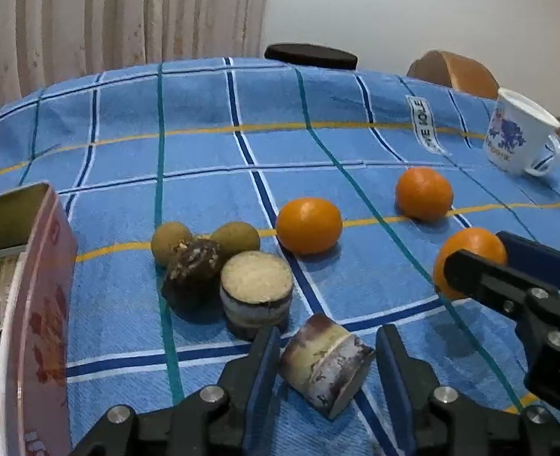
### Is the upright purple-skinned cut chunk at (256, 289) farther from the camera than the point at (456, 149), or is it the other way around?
The point at (456, 149)

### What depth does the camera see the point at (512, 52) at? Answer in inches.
69.8 inches

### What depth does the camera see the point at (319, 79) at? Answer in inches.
13.1 inches

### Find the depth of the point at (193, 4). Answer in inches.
52.9 inches

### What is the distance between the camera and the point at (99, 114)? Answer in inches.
11.5 inches

